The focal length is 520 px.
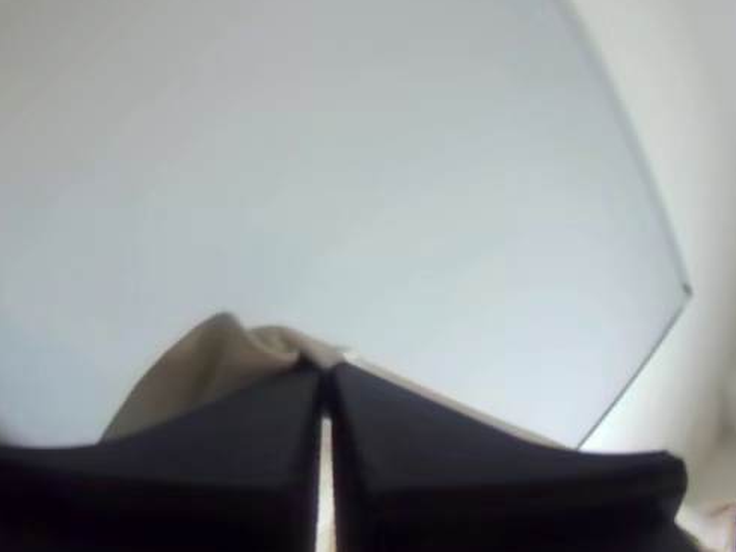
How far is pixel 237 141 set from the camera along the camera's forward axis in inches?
28.58

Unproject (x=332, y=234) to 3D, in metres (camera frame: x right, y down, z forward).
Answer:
(-0.056, -0.066, 0.823)

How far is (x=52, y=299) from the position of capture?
0.669 meters

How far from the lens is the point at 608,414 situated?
1.286 meters

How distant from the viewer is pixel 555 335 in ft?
3.610

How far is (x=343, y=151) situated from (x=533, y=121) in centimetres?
39.5

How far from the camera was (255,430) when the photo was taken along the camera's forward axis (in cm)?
6.2

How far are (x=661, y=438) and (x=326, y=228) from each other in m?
1.392

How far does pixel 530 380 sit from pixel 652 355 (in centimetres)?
49.1

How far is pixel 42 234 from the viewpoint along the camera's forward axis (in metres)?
0.642

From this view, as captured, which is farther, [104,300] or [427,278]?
[427,278]

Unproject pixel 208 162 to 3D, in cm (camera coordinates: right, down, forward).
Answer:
(-23.0, -16.4, 71.7)

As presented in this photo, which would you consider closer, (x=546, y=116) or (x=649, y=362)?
(x=546, y=116)

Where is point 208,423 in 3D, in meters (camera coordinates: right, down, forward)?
(-0.020, 0.019, 0.062)

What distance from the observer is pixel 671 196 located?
118.4 centimetres

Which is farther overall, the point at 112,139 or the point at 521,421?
the point at 521,421

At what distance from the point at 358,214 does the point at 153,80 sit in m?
0.381

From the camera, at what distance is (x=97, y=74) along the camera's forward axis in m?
0.619

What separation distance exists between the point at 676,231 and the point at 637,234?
192mm

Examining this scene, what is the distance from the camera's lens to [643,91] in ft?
3.451

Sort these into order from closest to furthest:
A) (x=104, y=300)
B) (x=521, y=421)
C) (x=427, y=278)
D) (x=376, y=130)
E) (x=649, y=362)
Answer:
(x=104, y=300) < (x=376, y=130) < (x=427, y=278) < (x=521, y=421) < (x=649, y=362)

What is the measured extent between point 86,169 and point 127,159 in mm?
62

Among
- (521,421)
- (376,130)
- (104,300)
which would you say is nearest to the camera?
(104,300)
